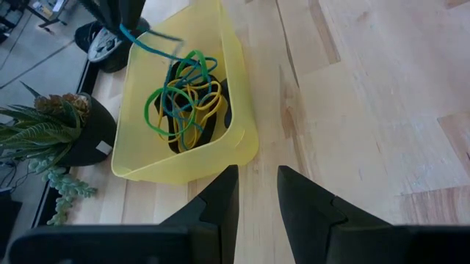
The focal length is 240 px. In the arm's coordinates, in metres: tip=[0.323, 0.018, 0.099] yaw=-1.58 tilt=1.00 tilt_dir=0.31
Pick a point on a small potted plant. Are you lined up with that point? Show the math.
Small potted plant: at (59, 136)
Going straight down, the gripper lands at: (306, 220)
Gap right in the picture ~ -0.231 m
Gap up in the picture ~ 0.094 m
Picture right, in the arm's axes = (cos(yaw), sin(yaw)) = (cos(-1.58), sin(-1.58)) = (-0.009, -1.000)
Picture up, in the arm's axes = (-sin(yaw), cos(yaw)) = (1.000, -0.009)
Move = gap right * picture right + gap up * picture up = -0.231 * (-0.009, -1.000) + 0.094 * (1.000, -0.009) = (0.096, 0.230) m
New position = tip + move = (0.323, 0.018) + (0.096, 0.230) = (0.419, 0.248) m
Distance to move = sqrt(0.096**2 + 0.230**2) = 0.249 m
Lined up (within 0.02 m)? 0.249 >= 0.02, so no
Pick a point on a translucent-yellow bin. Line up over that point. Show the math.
Translucent-yellow bin: at (185, 169)
Going straight down, the gripper lands at: (306, 220)
Gap right in the picture ~ -0.087 m
Gap up in the picture ~ 0.043 m
Picture right, in the arm's axes = (cos(yaw), sin(yaw)) = (cos(-1.58), sin(-1.58)) = (-0.009, -1.000)
Picture up, in the arm's axes = (-sin(yaw), cos(yaw)) = (1.000, -0.009)
Move = gap right * picture right + gap up * picture up = -0.087 * (-0.009, -1.000) + 0.043 * (1.000, -0.009) = (0.044, 0.087) m
New position = tip + move = (0.323, 0.018) + (0.044, 0.087) = (0.367, 0.105) m
Distance to move = sqrt(0.044**2 + 0.087**2) = 0.097 m
Lined up to begin with (within 0.02 m)? 0.097 >= 0.02, so no
